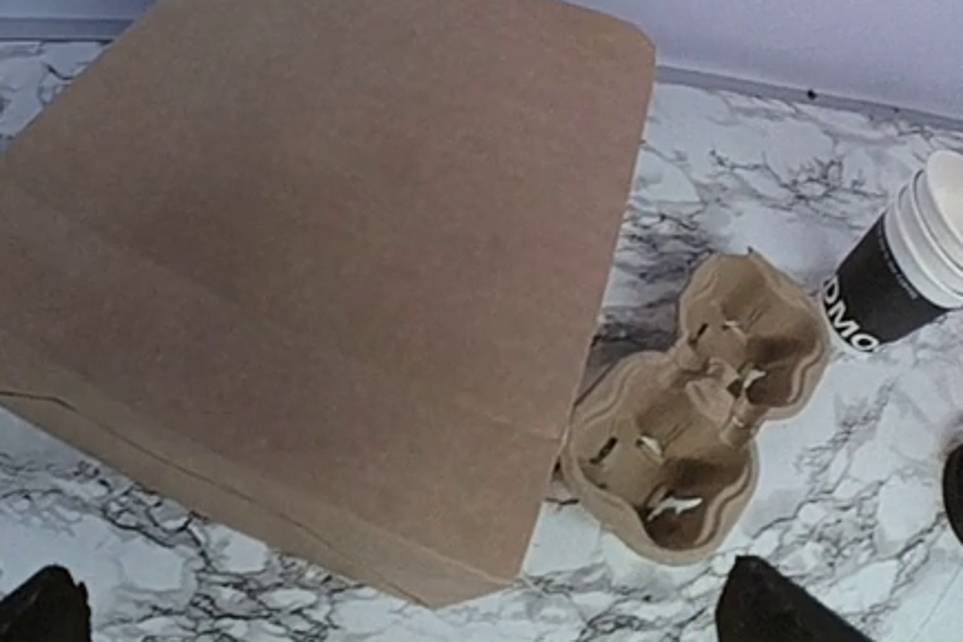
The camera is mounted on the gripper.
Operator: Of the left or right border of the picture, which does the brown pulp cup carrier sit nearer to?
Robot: right
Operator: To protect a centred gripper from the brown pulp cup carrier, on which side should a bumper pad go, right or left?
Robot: right
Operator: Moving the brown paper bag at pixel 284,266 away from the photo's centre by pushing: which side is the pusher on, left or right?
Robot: right
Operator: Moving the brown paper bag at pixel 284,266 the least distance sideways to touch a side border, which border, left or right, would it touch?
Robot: left
